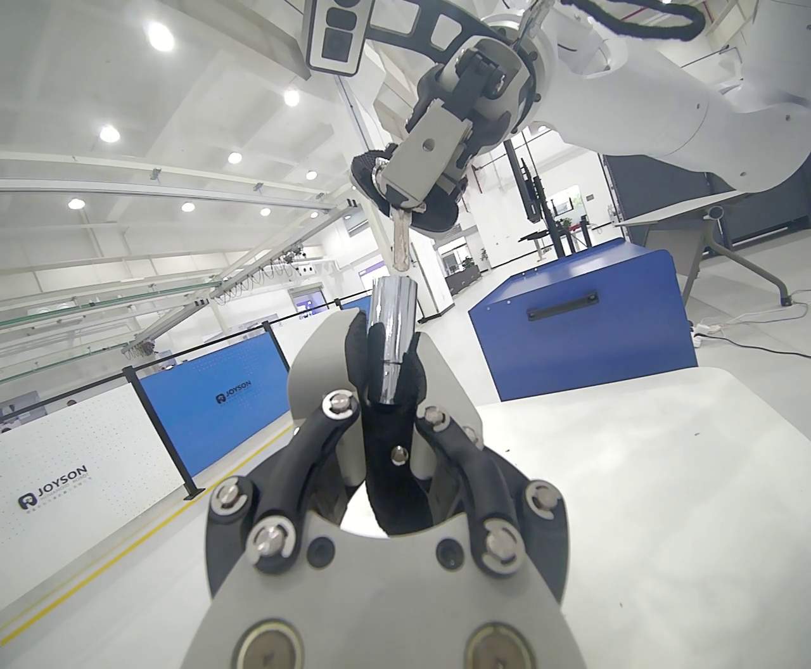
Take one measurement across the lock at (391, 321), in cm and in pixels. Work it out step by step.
True size ≈ 5.4 cm
Endpoints: (390, 403), (393, 274)
Size in the image = sqrt((393 - 390)^2 + (403 - 274)^2) = 129 px
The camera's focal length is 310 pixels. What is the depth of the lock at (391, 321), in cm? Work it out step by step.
Depth = focal length * true size / size in the image = 310 * 5.4 / 129 = 13.0 cm
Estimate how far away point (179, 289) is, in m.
5.825
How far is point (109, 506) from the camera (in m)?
2.415
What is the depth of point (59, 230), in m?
3.919
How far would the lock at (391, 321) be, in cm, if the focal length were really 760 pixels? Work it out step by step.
Depth = focal length * true size / size in the image = 760 * 5.4 / 129 = 31.8 cm
